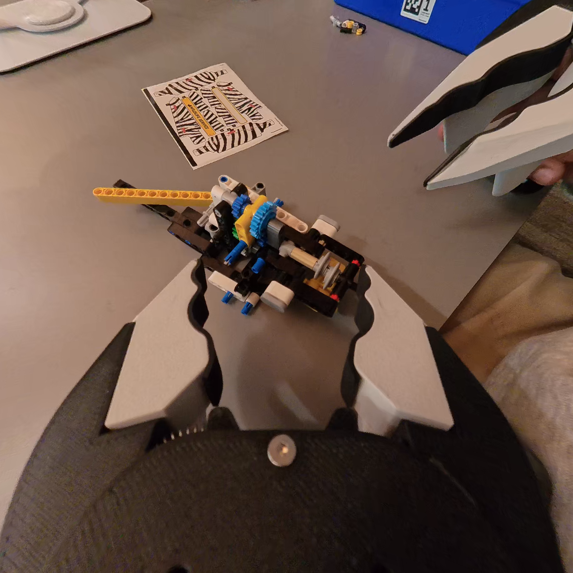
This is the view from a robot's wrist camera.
Prompt: dist the grey table at (77, 279) to the long yellow beam at (152, 196), in m? No need to be exact. Format: JSON
Response: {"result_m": 0.08}

Prompt: So which is further, the zebra-striped sticker sheet at (214, 114) or the long yellow beam at (152, 196)? Format: JSON
Response: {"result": "zebra-striped sticker sheet"}

Prompt: The half-built lego model at (272, 248) or the grey table at (77, 279): which one is farther away from the camera? Format: JSON
Response: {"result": "grey table"}

Prompt: the camera and point (549, 196) less than 0.6 m apart? Format: JSON
Response: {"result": false}

Prompt: What's the distance between point (517, 304) and the zebra-striped sticker sheet at (214, 114), in m? No need to be exact. Format: JSON
Response: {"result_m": 0.33}

Prompt: Give the depth of point (436, 404) relative to the camera. [m] No need to be exact. Format: JSON
Response: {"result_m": 0.06}

Prompt: The half-built lego model at (272, 248) and point (436, 404): distance, in m? No need to be exact. Format: JSON
Response: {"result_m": 0.12}

Prompt: What is the depth value of point (512, 183), in m? No need to be exact. Format: JSON
Response: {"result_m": 0.15}

